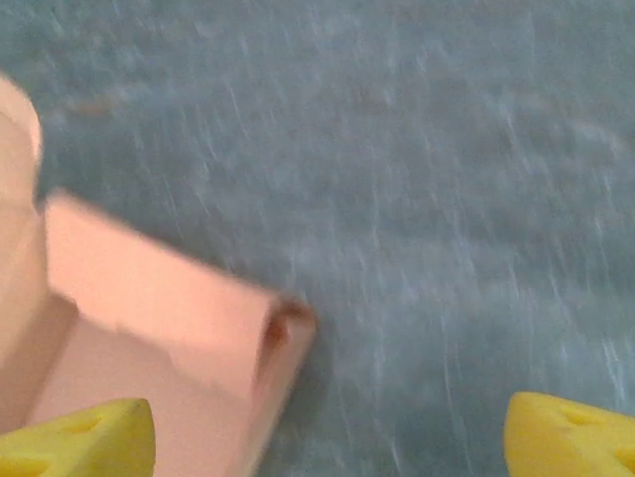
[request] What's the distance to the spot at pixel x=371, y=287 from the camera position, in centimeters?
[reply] Around 19.5 cm.
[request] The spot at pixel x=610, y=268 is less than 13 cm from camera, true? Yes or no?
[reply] No
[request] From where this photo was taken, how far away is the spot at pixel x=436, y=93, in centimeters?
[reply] It's about 20.5 cm away.
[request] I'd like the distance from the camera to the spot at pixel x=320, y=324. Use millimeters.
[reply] Maybe 197 mm.
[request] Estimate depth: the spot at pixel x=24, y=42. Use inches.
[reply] It's about 10.7 in away.
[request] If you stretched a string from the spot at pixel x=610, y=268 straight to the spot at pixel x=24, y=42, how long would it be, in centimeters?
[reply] Estimated: 29.7 cm.
